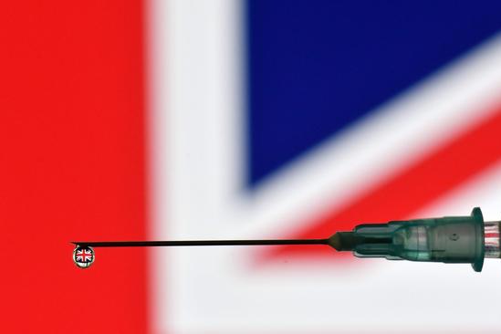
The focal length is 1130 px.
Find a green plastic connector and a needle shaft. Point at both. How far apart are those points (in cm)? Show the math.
Green plastic connector: at (419, 240), depth ≈ 15.1 cm
Needle shaft: at (194, 243), depth ≈ 15.7 cm
Gap in the image plane ≈ 3.0 cm
Depth gap = 15.7 - 15.1 = 0.6 cm
Distance = √(gap in the image plane² + depth gap²) = √(3.0² + 0.6²) = 3.1 cm
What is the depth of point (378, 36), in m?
0.170
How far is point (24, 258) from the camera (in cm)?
16.9
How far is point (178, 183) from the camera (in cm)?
17.0
